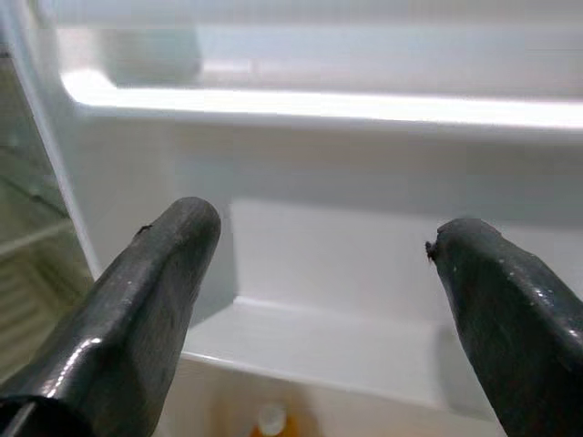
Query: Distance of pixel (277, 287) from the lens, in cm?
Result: Depth: 29.5 cm.
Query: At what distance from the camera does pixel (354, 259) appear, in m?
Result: Pixel (354, 259) sits about 0.256 m away.
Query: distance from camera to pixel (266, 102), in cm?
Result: 16.4 cm, roughly.
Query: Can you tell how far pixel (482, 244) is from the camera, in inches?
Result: It's roughly 3.2 in from the lens.
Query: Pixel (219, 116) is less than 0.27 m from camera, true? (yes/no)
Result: Yes.
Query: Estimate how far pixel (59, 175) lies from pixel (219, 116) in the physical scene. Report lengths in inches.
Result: Somewhere around 3.8 in.
